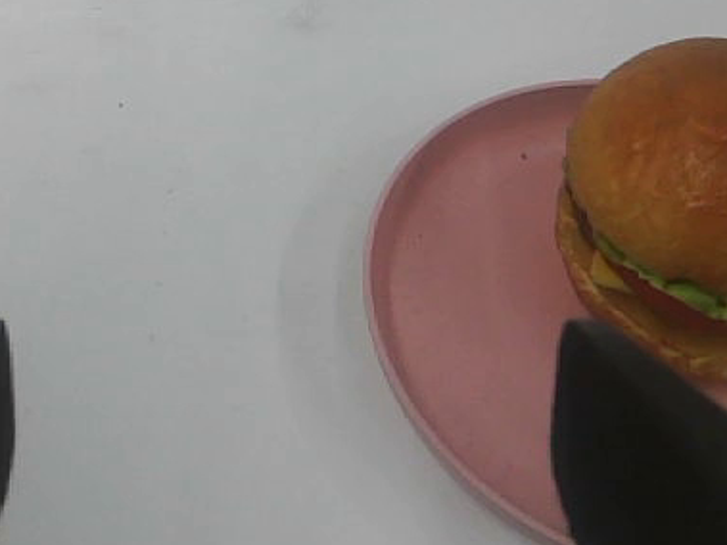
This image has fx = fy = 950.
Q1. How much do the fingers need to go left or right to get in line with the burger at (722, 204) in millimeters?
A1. Maybe 142 mm right.

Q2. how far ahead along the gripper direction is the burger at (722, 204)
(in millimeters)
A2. Approx. 174 mm.

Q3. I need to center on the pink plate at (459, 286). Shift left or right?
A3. My answer: right.

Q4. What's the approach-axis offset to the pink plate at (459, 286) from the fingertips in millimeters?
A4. It's 238 mm.

